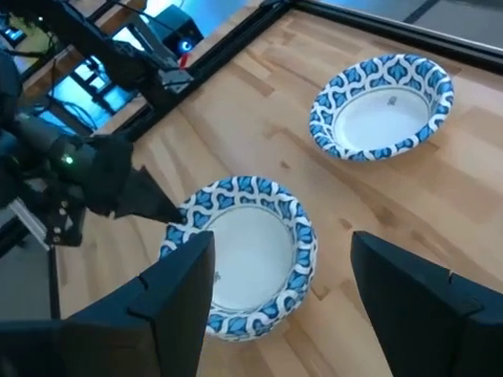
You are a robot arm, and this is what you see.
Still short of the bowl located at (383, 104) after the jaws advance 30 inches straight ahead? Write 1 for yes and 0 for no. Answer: 0
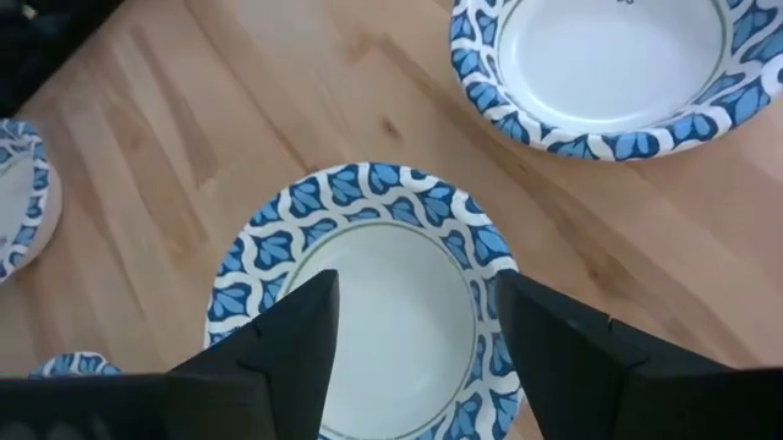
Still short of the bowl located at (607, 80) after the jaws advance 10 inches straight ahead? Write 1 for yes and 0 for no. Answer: 0
